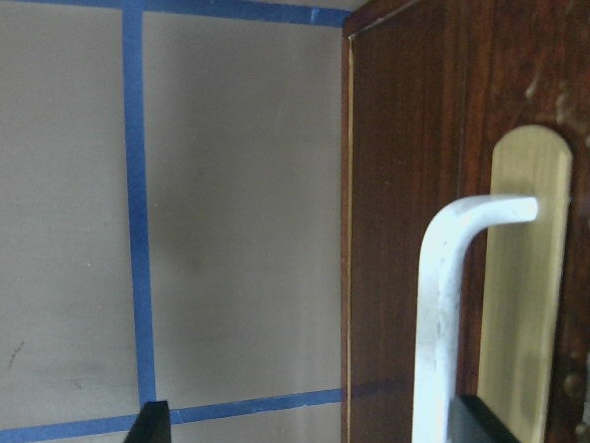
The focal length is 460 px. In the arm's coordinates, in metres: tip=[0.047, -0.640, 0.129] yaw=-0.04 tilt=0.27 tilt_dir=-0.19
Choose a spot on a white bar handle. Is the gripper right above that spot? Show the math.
White bar handle: at (462, 219)
Going straight down, the gripper lands at: (236, 303)
Error right in the image ≈ 0.040 m
Error up in the image ≈ 0.066 m
Image right, in the arm's axes = (cos(yaw), sin(yaw)) = (cos(-0.04), sin(-0.04)) = (0.999, -0.040)
Image up, in the arm's axes = (-sin(yaw), cos(yaw)) = (0.040, 0.999)
Move = error right × image right + error up × image up = 0.040 × (0.999, -0.040) + 0.066 × (0.040, 0.999) = (0.043, 0.064) m
New position = tip + move = (0.047, -0.640) + (0.043, 0.064) = (0.090, -0.576) m
Distance to move = √(0.043² + 0.064²) = 0.077 m
Lined up (within 0.02 m)? 0.077 ≥ 0.02, so no
